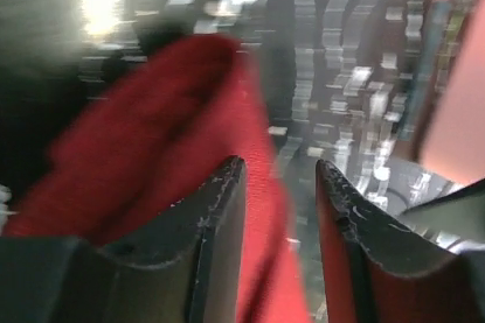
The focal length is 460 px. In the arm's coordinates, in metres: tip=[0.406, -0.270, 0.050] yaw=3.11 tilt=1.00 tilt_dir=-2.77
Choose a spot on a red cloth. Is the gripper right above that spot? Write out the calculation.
Red cloth: pixel (145, 145)
Where the gripper would land: (234, 145)
Gap right in the image ≈ -0.032 m
Gap up in the image ≈ 0.016 m
Image right, in the arm's axes = (cos(yaw), sin(yaw)) = (cos(3.11), sin(3.11)) = (-1.000, 0.032)
Image up, in the arm's axes = (-sin(yaw), cos(yaw)) = (-0.032, -1.000)
Move = gap right · image right + gap up · image up = -0.032 · (-1.000, 0.032) + 0.016 · (-0.032, -1.000) = (0.031, -0.017) m
New position = tip + move = (0.406, -0.270) + (0.031, -0.017) = (0.437, -0.287) m
Distance to move = √(0.031² + (-0.017)²) = 0.035 m
Lined up (within 0.02 m)? 0.035 ≥ 0.02, so no
